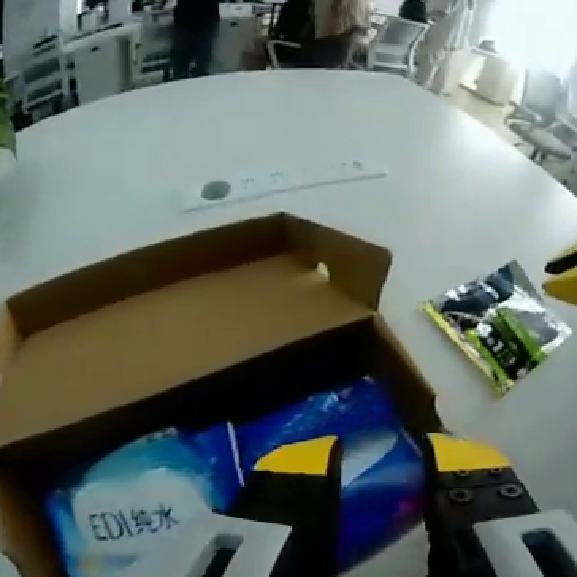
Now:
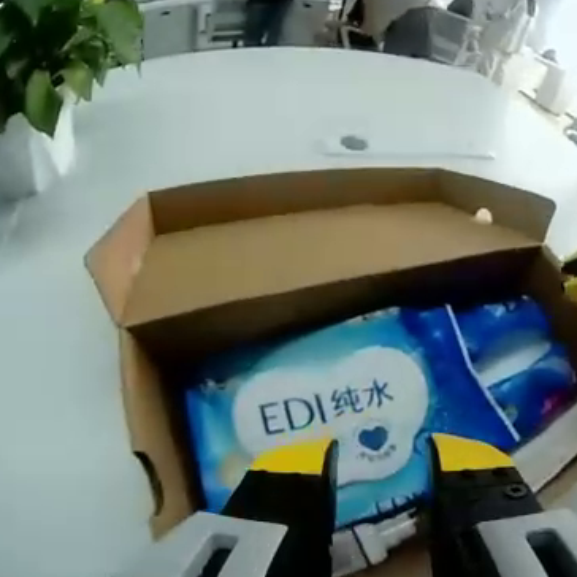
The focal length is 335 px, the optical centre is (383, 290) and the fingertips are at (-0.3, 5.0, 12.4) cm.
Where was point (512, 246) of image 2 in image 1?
[342, 321]
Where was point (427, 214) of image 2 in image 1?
[266, 277]
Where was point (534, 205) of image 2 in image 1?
[367, 257]
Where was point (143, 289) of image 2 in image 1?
[1, 411]
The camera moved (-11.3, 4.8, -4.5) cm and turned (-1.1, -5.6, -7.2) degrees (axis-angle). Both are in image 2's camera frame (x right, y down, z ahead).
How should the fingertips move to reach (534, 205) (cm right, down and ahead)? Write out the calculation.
Same point in image 1: (367, 257)
Lens distortion: too large to triangulate
Depth by eye: about 25.8 cm
Right of the camera: about 12.9 cm
Down from the camera: about -7.3 cm
From the fingertips = (right, down, depth) - fingertips = (12.9, -7.3, 25.8) - (-0.3, 5.0, 12.4) = (13.2, -12.3, 13.4) cm
Would closing now pinch that exact spot? no
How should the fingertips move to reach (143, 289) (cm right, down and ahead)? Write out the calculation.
Same point in image 1: (1, 411)
Lens distortion: too large to triangulate
Depth by eye: about 15.5 cm
Right of the camera: about -13.7 cm
Down from the camera: about -0.1 cm
From the fingertips = (right, down, depth) - fingertips = (-13.7, -0.1, 15.5) - (-0.3, 5.0, 12.4) = (-13.4, -5.1, 3.1) cm
Would closing now pinch that exact spot? no
